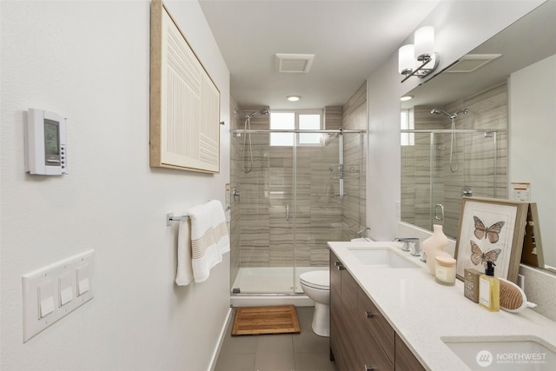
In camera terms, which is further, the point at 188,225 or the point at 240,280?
the point at 240,280

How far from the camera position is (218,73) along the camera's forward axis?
219 centimetres

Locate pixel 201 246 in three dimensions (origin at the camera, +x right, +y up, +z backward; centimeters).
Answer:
(-36, -29, -124)

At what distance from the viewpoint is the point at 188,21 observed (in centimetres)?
143

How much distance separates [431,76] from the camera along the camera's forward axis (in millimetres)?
1706

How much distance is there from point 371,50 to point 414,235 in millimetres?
1521

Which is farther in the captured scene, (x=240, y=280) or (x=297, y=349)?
(x=240, y=280)

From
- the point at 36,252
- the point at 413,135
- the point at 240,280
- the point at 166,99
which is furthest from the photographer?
the point at 240,280

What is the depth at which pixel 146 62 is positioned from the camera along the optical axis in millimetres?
972

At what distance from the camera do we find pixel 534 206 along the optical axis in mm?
1015

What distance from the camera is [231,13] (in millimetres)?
1727

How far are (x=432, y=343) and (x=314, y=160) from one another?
8.59 feet

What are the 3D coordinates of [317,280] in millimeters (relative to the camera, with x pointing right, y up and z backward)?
(352, -844, -2354)

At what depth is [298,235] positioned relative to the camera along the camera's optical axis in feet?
10.8

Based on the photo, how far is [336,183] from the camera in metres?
3.29

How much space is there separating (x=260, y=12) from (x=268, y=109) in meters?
2.15

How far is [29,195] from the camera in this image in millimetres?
511

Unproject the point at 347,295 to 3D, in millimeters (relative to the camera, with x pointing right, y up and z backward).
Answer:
(401, -640, -1532)

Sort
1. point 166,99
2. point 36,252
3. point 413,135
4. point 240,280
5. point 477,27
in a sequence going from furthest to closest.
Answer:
point 240,280, point 413,135, point 477,27, point 166,99, point 36,252

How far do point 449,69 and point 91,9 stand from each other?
5.63ft

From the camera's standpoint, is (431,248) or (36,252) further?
(431,248)

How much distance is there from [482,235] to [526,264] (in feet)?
0.60

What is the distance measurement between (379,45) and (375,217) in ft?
4.99
